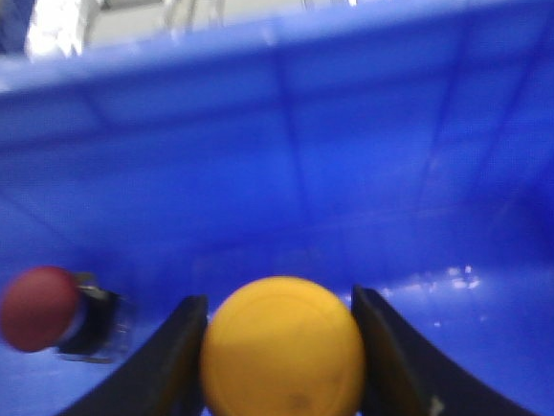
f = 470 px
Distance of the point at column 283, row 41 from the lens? 161mm
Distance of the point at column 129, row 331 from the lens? 275mm
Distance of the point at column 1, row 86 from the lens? 168mm
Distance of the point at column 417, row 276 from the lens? 275mm
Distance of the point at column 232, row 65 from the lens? 167mm
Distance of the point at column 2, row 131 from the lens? 185mm
